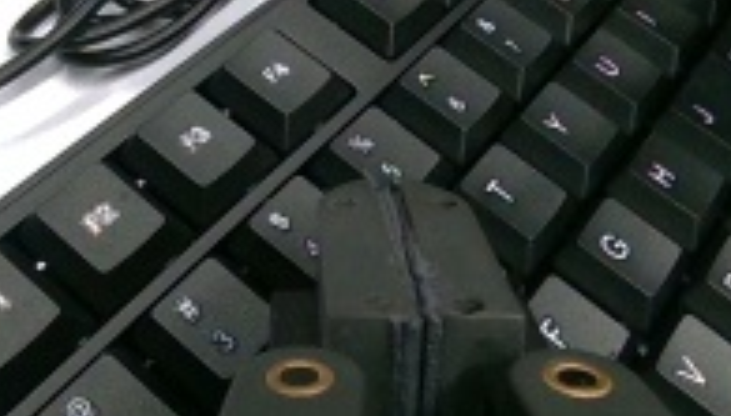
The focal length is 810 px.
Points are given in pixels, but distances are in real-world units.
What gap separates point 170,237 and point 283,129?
0.084ft

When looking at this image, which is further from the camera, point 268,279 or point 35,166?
point 35,166

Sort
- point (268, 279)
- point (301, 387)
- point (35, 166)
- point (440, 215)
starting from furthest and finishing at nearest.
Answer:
1. point (35, 166)
2. point (268, 279)
3. point (440, 215)
4. point (301, 387)

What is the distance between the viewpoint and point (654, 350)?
123 mm

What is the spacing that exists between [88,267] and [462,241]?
51mm

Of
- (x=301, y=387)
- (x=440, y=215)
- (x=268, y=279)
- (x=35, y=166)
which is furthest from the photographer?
(x=35, y=166)

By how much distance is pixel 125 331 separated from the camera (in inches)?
4.18

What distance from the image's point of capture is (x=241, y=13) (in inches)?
6.50

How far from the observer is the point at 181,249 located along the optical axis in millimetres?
114

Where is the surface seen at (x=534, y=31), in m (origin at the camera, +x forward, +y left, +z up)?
(0.149, -0.030, 0.032)

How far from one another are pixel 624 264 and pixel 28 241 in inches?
3.44

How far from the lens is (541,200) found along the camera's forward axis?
0.13 metres

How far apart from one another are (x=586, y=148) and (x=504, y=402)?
76 millimetres

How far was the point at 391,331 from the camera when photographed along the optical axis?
74 millimetres

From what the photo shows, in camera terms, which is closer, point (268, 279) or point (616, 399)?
point (616, 399)

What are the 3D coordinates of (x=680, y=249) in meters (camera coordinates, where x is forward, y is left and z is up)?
(0.131, -0.049, -0.006)

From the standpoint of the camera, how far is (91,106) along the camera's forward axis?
14.5 cm

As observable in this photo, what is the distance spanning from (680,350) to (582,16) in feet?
0.22

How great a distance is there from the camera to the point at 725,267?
0.429 feet

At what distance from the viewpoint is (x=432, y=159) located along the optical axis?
12.8 centimetres

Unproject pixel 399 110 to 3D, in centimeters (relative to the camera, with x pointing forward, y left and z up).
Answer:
(13.5, -0.5, 1.6)

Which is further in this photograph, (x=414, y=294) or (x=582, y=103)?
(x=582, y=103)
